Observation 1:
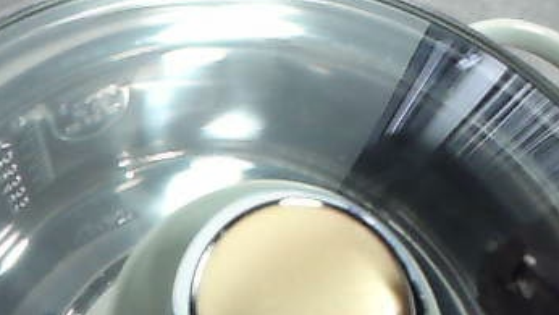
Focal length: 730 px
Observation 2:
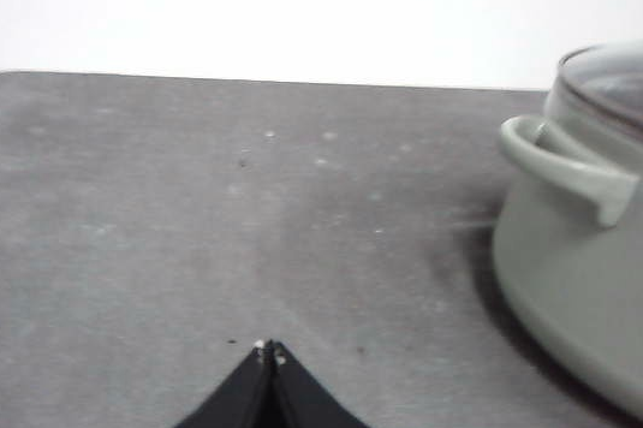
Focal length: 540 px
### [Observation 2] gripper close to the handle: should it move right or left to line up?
Right.

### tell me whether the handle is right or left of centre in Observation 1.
Right.

